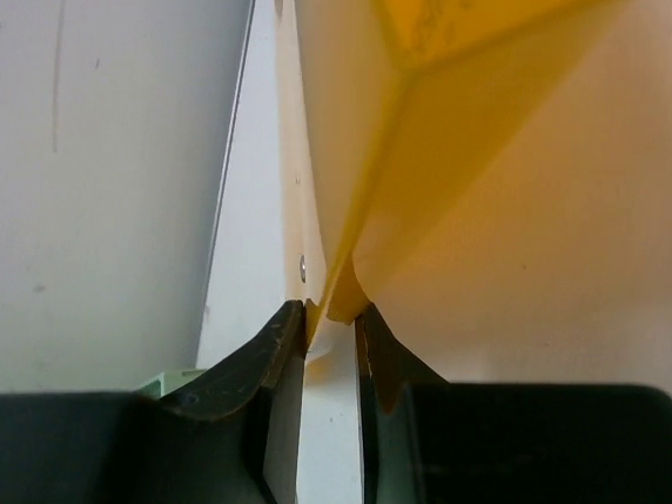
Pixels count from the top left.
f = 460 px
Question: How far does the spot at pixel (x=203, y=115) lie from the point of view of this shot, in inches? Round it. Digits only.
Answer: 19

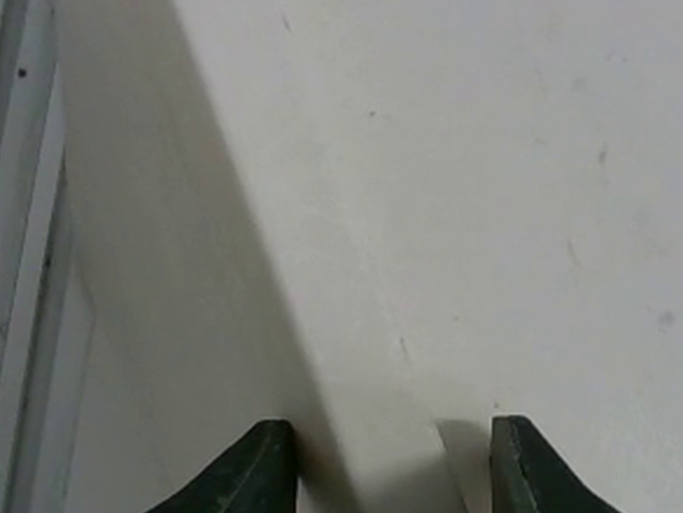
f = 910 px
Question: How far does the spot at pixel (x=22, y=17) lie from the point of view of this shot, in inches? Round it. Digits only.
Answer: 18

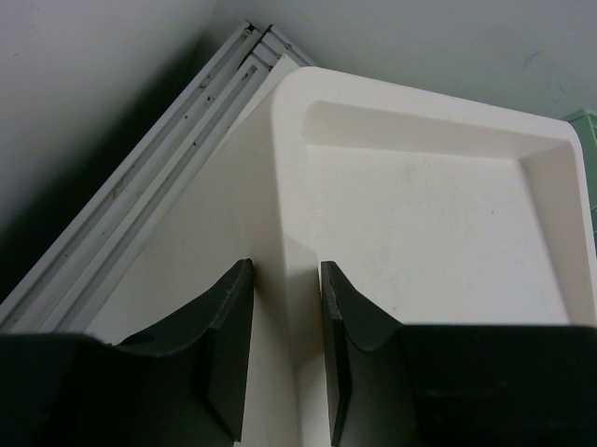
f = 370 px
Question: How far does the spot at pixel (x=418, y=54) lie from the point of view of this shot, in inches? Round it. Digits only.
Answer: 20

